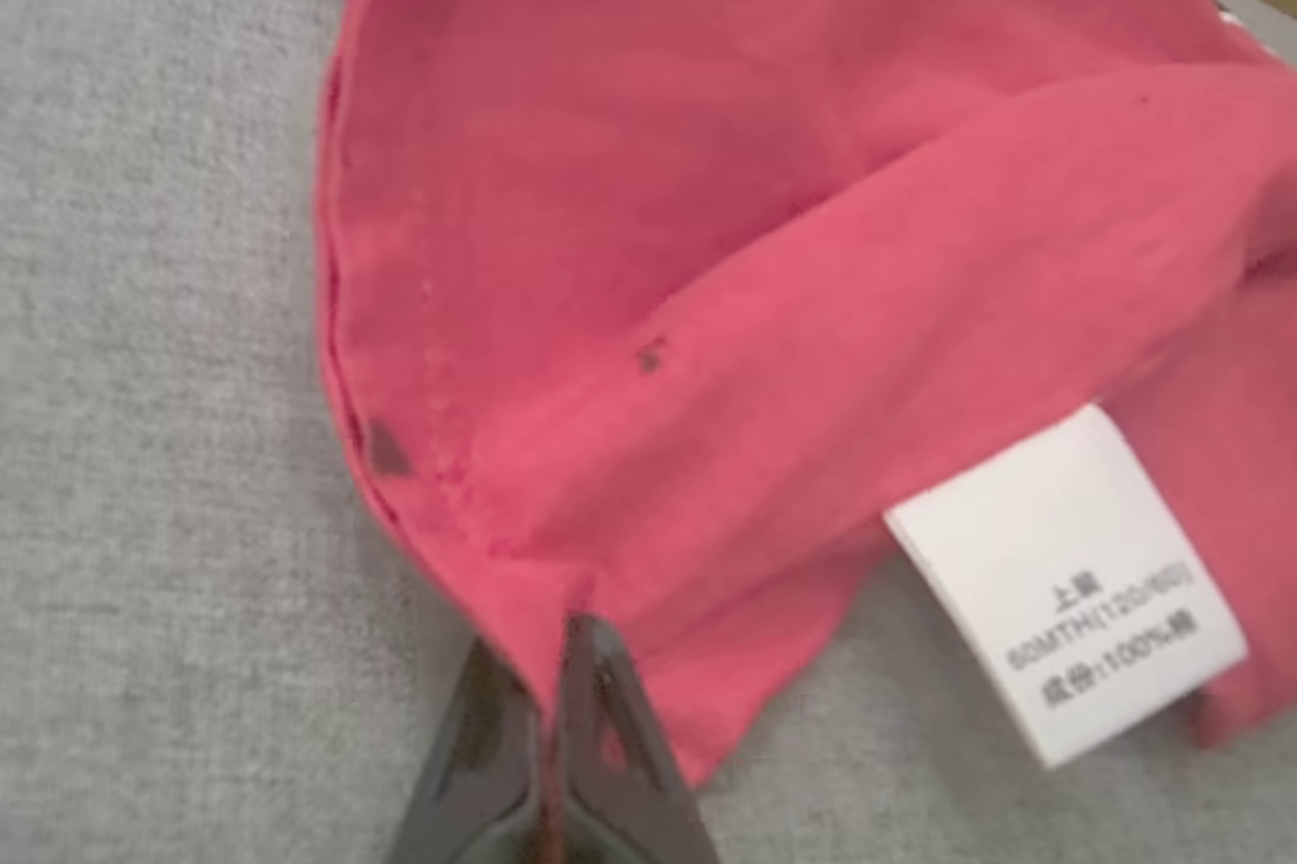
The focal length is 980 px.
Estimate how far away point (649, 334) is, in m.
0.110
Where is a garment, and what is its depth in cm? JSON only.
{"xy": [825, 176], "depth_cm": 12.1}
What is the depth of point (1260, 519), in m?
0.121
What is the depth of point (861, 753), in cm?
10.9
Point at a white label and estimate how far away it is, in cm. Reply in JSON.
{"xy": [1046, 541], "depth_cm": 10.5}
